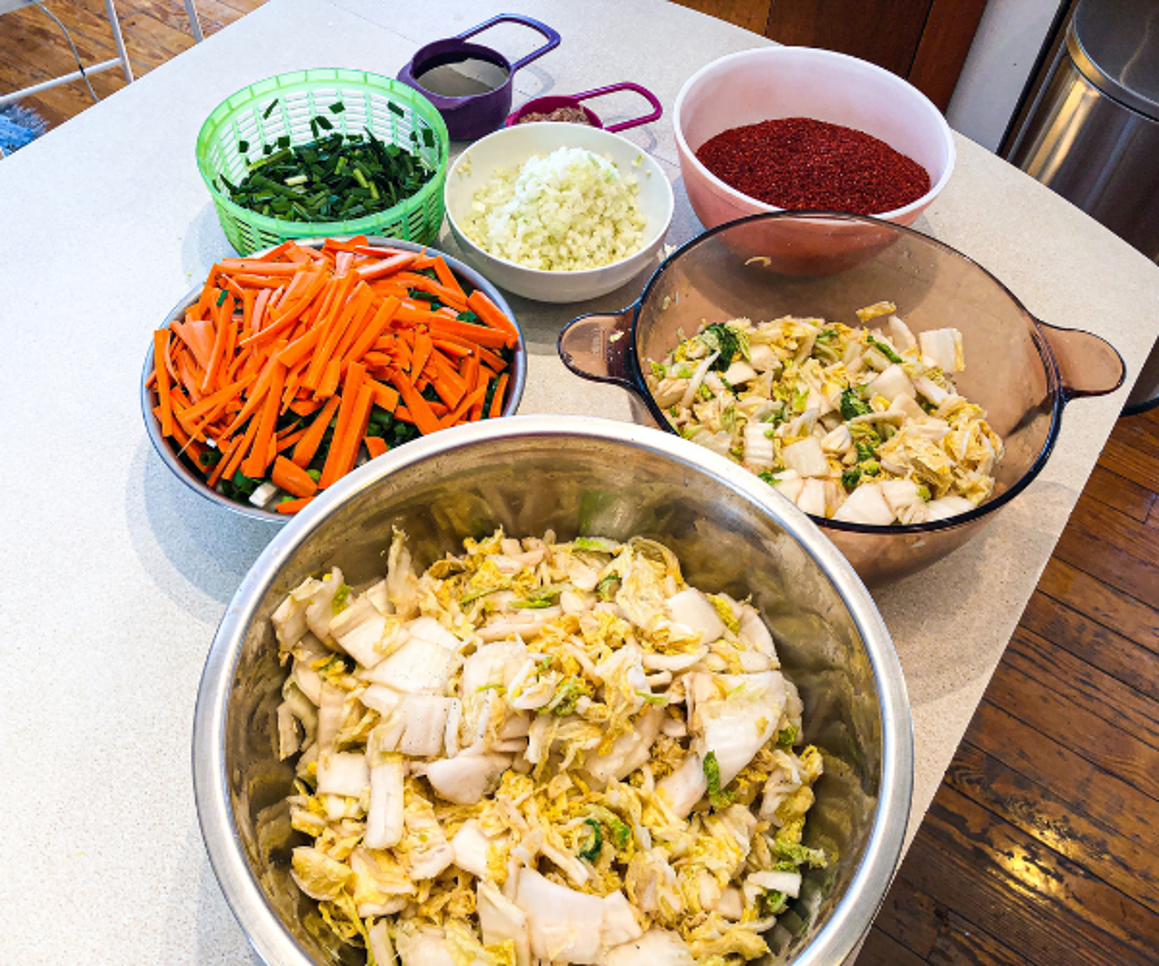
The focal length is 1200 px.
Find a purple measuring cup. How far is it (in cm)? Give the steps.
Location: (493, 93)
Edge pixels: (435, 105), (547, 26)
Span in pixels = √((547 - 435)² + (105 - 26)²) = 137 px
Real span ≈ 11.4 cm
Distance = focal length × real span / span in pixels = 1200 × 11.4 / 137 = 99.9 cm
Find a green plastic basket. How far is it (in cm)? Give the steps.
Location: (296, 126)
Edge pixels: (197, 149), (447, 149)
Span in pixels = 447 - 197 = 250 px
Real span ≈ 19.7 cm
Distance = focal length × real span / span in pixels = 1200 × 19.7 / 250 = 94.6 cm
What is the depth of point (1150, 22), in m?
1.206
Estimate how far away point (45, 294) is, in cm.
91.3
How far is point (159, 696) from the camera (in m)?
0.745
